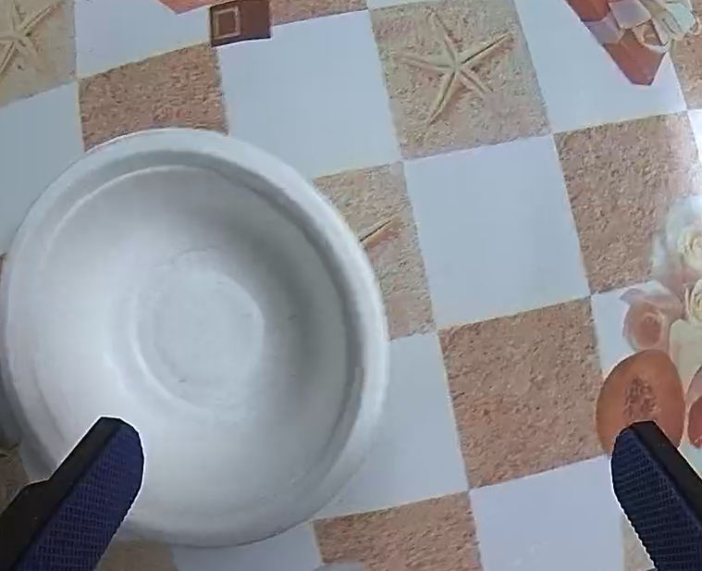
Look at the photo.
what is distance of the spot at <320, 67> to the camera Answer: 0.213 metres
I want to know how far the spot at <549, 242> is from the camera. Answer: 0.211 metres
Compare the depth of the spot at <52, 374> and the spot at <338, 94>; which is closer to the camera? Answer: the spot at <52, 374>
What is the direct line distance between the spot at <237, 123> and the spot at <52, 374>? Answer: 0.118 metres
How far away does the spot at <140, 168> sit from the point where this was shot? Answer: 0.168 metres
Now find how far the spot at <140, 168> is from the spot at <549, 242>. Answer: 0.151 metres
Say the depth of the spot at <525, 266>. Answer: 0.212 metres
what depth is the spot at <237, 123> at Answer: 0.214 metres
